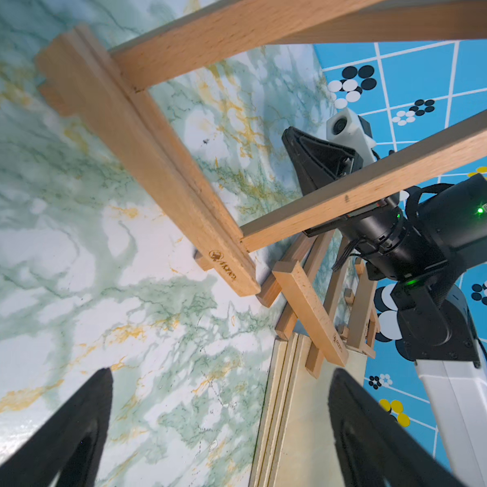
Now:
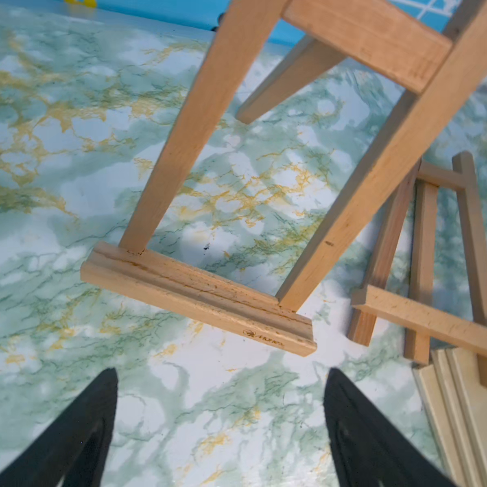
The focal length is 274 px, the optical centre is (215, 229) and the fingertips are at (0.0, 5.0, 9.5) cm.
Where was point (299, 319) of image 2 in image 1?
[249, 260]
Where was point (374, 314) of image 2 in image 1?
[281, 286]
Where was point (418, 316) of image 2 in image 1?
[311, 300]
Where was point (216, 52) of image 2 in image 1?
out of view
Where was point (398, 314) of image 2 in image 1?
[304, 292]
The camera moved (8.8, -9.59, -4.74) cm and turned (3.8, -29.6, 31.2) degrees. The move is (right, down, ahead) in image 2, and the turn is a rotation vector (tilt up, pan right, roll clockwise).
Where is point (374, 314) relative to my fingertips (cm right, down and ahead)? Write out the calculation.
In image 1: (281, 286)
Lens distortion: small
Corrected for the turn = (281, 286) rotated by (-3.8, 29.6, -31.2) degrees = (504, 222)
Disparity in x = 504 - 374 = 130 px
Pixels from centre = 504 - 215 = 289 px
Depth = (focal length · move right - pixels from centre · move ahead) / disparity = (274 · 8.8 - 289 · (-4.74)) / 130 = (2411.2 - (-1369.86)) / 130 = 3781.06 / 130 = 29.1 cm
Right of the camera ≈ 16.8 cm
Down from the camera ≈ 8.5 cm
From the fingertips = (right, down, depth) - fingertips = (16.8, 8.5, 29.1) - (0.0, 5.0, 9.5) = (16.8, 3.5, 19.6) cm
Between the fingers? no
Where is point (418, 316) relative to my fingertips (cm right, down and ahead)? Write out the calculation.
In image 1: (311, 300)
Lens distortion: small
Corrected for the turn = (311, 300) rotated by (-3.8, 29.6, -31.2) degrees = (574, 216)
Disparity in x = 574 - 418 = 156 px
Pixels from centre = 574 - 215 = 359 px
Depth = (focal length · move right - pixels from centre · move ahead) / disparity = (274 · 8.8 - 359 · (-4.74)) / 156 = (2411.2 - (-1701.66)) / 156 = 4112.86 / 156 = 26.4 cm
Right of the camera ≈ 19.5 cm
Down from the camera ≈ 7.9 cm
From the fingertips = (right, down, depth) - fingertips = (19.5, 7.9, 26.4) - (0.0, 5.0, 9.5) = (19.5, 2.9, 16.9) cm
Between the fingers? no
